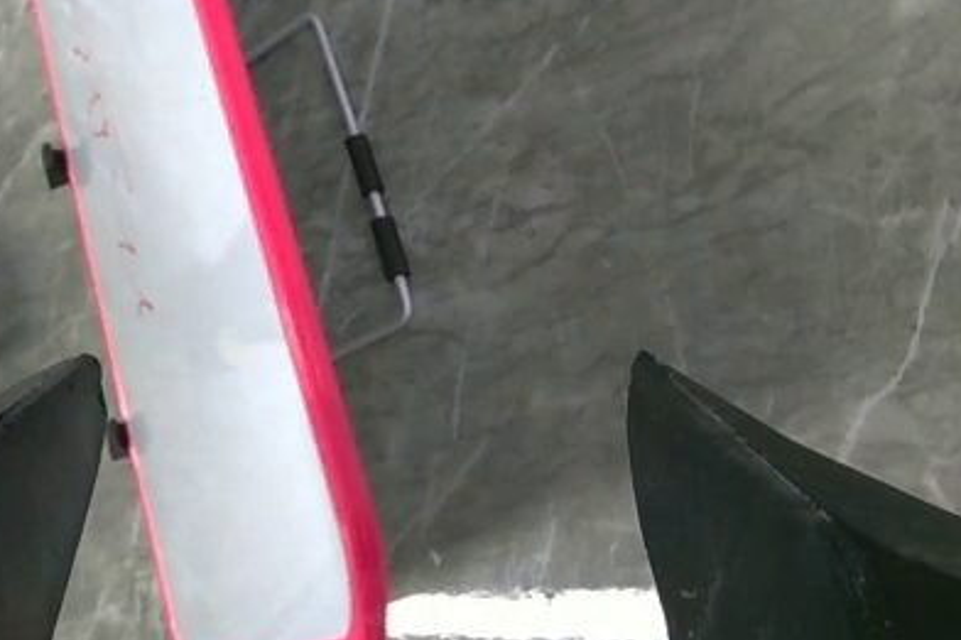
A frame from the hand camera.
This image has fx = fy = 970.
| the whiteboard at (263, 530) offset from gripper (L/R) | Left: 1 inch |
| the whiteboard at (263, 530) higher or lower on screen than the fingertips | Lower |
